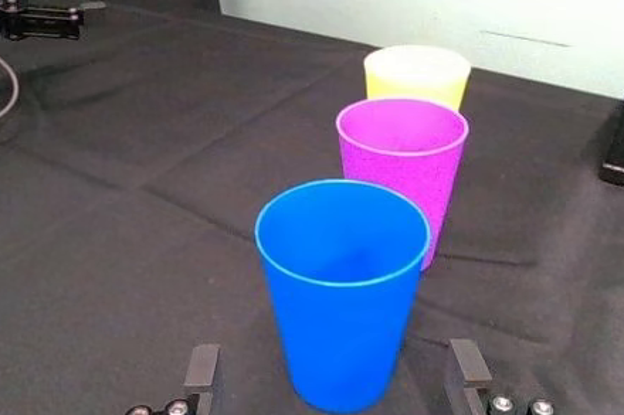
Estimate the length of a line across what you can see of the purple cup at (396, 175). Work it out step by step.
Physical size ≈ 5.5 cm
Edges: (343, 161), (452, 191)
Size in the image = √((452 - 343)² + (191 - 161)²) = 113 px
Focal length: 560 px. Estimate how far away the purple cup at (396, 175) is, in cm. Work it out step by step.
Distance from the camera = focal length × physical size / size in the image = 560 × 5.5 / 113 = 27.3 cm
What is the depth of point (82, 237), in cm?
33.5
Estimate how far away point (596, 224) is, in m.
0.337
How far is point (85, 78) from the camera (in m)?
0.550
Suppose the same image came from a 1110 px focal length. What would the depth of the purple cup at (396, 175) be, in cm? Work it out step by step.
Distance from the camera = focal length × physical size / size in the image = 1110 × 5.5 / 113 = 54.0 cm
